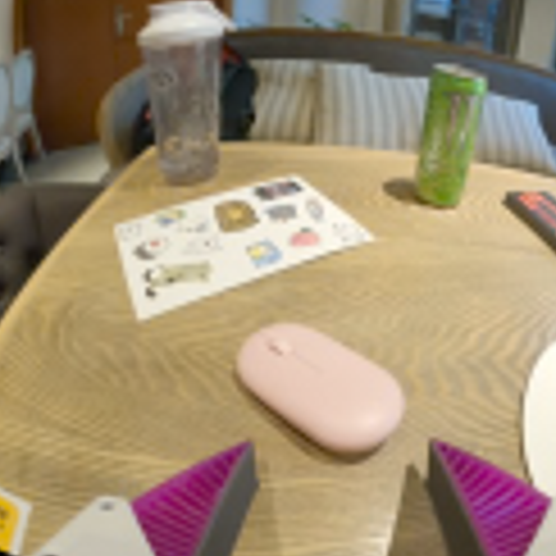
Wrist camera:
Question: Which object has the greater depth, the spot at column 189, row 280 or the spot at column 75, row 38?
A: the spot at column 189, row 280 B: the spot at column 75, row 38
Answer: B

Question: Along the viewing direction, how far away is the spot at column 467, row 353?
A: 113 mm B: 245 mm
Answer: B

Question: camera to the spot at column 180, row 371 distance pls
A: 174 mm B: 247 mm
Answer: B

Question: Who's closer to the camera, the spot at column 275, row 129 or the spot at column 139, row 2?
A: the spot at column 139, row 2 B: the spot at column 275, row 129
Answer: B

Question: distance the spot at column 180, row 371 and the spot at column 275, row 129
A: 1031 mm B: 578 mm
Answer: A

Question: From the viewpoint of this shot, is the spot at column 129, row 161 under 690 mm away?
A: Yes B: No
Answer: B

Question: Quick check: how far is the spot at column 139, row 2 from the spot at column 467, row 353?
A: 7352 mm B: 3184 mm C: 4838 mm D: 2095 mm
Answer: B

